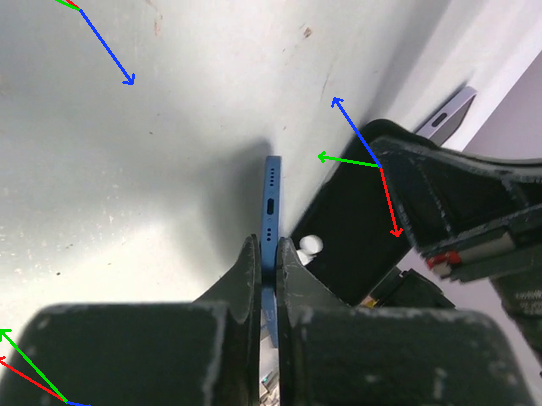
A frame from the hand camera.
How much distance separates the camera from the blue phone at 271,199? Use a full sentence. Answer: The blue phone at 271,199 has a depth from the camera of 6 inches.
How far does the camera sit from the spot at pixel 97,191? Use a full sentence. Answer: The image puts the spot at pixel 97,191 at a depth of 5 inches.
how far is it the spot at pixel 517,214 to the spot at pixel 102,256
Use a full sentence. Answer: The real-world distance between the spot at pixel 517,214 and the spot at pixel 102,256 is approximately 8 inches.
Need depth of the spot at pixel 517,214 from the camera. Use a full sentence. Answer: The range from the camera to the spot at pixel 517,214 is 7 inches.
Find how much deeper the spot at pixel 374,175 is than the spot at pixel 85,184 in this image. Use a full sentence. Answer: The spot at pixel 374,175 is more remote from the camera than the spot at pixel 85,184 by 5 inches.
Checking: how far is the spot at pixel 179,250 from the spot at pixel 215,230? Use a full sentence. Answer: The distance of the spot at pixel 179,250 from the spot at pixel 215,230 is about 1 inch.
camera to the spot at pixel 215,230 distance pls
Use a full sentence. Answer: The spot at pixel 215,230 is at a depth of 7 inches.
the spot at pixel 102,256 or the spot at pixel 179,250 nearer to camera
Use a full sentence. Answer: Comparing how far the spot at pixel 102,256 and the spot at pixel 179,250 are from the camera, the nearer is the spot at pixel 102,256.
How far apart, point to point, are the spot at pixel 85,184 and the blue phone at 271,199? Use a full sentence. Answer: From the spot at pixel 85,184 to the blue phone at 271,199 it is 3 inches.
